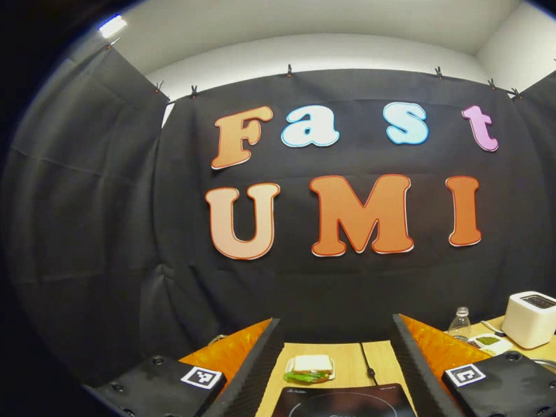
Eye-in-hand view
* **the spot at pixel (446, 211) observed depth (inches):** 25.7
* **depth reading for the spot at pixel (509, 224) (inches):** 21.6
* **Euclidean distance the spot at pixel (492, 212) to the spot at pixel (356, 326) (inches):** 29.9
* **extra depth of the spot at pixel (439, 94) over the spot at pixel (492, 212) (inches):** 4.8
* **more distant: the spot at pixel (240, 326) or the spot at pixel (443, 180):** spot at pixel (240, 326)
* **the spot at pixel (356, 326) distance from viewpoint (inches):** 26.7
